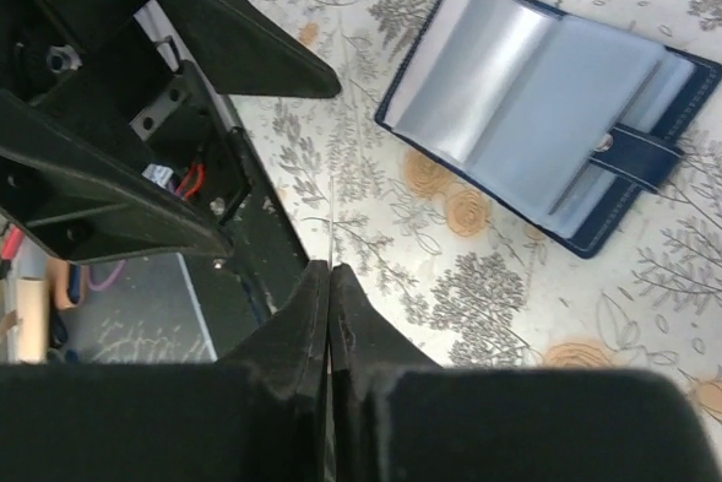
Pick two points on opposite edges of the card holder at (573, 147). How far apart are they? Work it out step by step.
Physical size ≈ 9.8 cm
Edge pixels: (493, 197), (591, 21)
Size in the image = √((591 − 493)² + (197 − 21)²) = 201 px
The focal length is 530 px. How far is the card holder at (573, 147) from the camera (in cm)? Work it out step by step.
Distance from the camera = focal length × physical size / size in the image = 530 × 9.8 / 201 = 25.8 cm
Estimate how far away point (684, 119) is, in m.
0.233
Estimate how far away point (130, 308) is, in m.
0.550
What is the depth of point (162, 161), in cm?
47.9
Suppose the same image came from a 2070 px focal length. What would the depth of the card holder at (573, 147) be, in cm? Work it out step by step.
Distance from the camera = focal length × physical size / size in the image = 2070 × 9.8 / 201 = 100.9 cm
